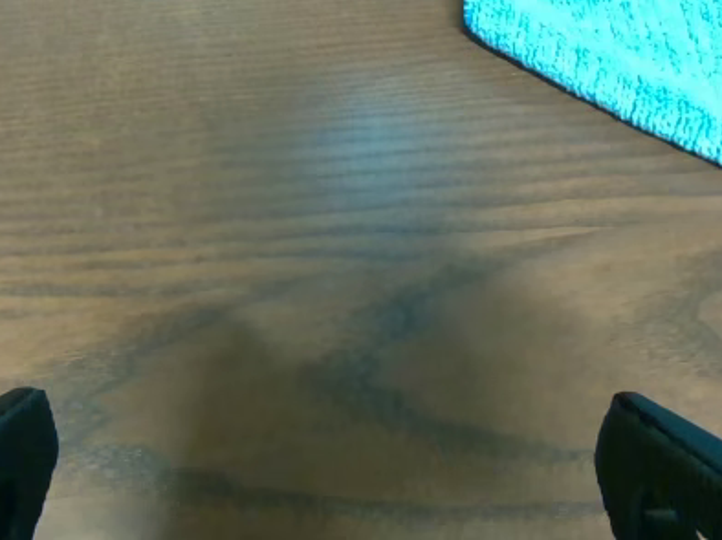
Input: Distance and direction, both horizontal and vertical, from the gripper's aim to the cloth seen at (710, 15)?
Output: For a straight-on approach to the cloth seen at (710, 15), shift the end effector 6.6 inches to the right and 1.4 inches up.
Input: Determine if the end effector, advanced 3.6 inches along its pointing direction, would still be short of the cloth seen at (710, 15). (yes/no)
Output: Yes
